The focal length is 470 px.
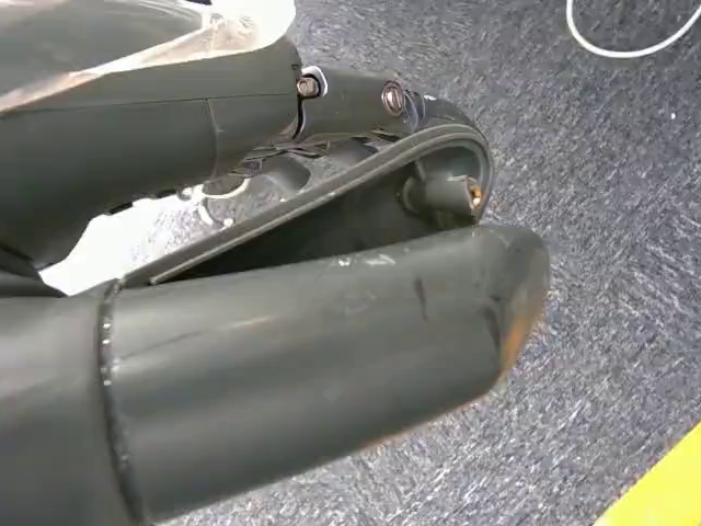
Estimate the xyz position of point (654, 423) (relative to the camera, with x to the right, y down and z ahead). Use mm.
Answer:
(324, 171, 483)

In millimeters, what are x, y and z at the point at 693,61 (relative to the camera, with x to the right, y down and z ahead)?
(426, -250, 562)

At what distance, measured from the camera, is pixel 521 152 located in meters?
0.674

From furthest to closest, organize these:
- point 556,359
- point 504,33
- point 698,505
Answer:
1. point 504,33
2. point 556,359
3. point 698,505

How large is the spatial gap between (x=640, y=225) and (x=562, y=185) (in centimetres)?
11.3

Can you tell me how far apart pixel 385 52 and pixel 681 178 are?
0.586 metres

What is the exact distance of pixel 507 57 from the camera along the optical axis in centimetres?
73.3

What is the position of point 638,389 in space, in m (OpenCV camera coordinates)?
(0.317, 0.139, 0.502)

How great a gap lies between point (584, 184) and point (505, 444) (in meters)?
0.349

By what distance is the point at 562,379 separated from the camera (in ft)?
1.816

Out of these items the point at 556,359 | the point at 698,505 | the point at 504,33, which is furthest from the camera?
the point at 504,33

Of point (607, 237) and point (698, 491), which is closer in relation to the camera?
point (698, 491)

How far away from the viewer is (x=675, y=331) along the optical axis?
495mm

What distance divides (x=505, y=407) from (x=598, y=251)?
22.7 cm

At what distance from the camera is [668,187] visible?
0.539 m

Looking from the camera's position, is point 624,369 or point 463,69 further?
point 463,69

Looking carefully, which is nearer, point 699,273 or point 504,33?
point 699,273

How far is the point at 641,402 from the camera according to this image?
49.6 cm

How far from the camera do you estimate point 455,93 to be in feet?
2.557

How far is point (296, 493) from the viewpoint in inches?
29.42

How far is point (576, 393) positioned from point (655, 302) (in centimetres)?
13.6

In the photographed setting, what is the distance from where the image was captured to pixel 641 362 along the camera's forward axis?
50.7 cm

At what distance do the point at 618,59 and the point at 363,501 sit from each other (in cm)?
70.9
